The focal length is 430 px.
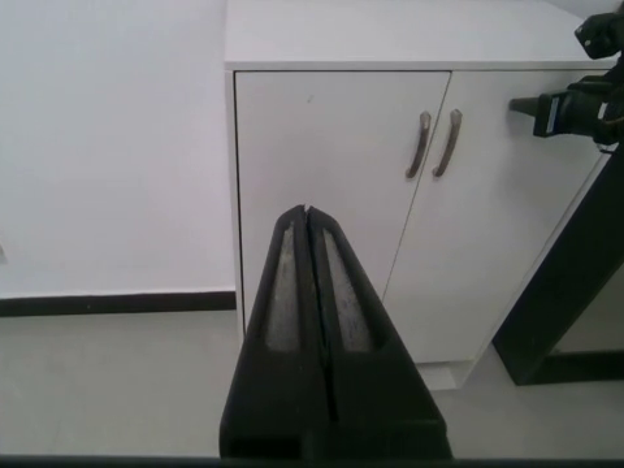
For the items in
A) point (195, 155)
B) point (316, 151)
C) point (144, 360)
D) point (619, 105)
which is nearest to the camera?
point (619, 105)

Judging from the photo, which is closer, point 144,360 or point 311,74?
point 311,74

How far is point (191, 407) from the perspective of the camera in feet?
3.258

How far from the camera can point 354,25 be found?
21.91 inches

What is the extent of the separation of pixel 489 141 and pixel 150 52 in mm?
566

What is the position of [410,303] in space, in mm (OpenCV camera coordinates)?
(183, 132, 822)

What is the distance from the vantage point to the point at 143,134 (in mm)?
815

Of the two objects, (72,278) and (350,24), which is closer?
(350,24)

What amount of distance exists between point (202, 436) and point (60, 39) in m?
0.857

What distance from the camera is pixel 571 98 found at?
1.623 feet

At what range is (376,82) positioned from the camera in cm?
50.3

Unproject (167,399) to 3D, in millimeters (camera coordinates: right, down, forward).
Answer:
(-353, 403, 998)

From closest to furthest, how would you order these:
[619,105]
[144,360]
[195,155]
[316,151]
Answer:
[619,105], [316,151], [195,155], [144,360]

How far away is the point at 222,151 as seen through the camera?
2.849 ft

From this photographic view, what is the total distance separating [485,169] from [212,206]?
0.576 metres

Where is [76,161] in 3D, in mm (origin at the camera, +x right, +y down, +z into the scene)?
(-485, -149, 832)

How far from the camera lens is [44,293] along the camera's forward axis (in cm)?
106.6

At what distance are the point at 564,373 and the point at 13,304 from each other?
147.5 centimetres

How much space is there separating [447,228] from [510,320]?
568 mm

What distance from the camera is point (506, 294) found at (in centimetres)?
84.5

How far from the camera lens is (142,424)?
3.127 feet

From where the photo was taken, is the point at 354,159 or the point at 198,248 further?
the point at 198,248

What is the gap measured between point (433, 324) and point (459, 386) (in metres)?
0.308
